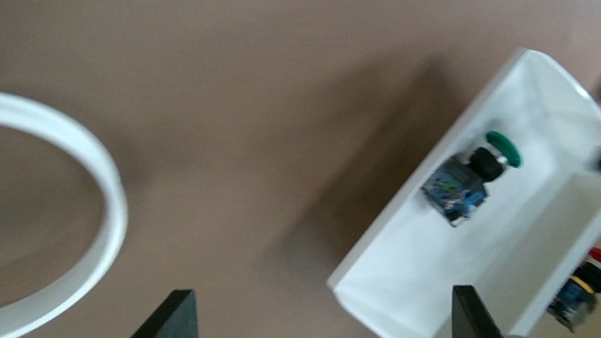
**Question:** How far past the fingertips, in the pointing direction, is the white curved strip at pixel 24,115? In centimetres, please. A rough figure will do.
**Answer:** 7

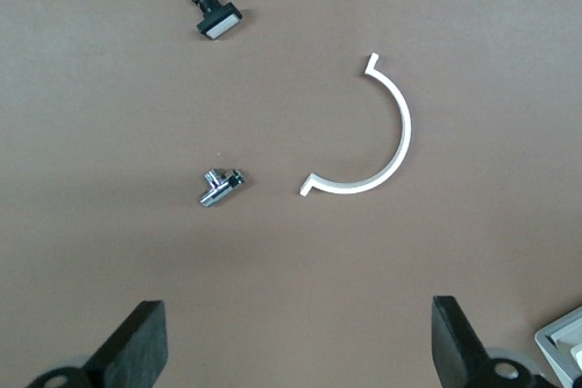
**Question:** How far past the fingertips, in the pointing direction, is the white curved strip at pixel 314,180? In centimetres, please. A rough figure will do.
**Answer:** 39

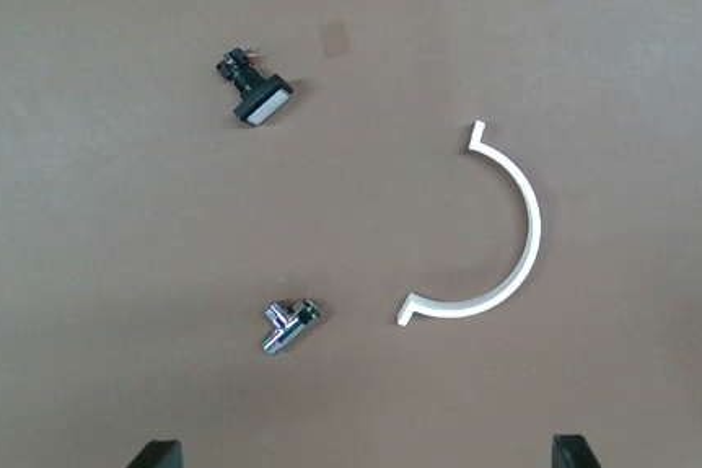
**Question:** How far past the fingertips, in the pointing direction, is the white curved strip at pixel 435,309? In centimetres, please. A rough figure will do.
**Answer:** 40

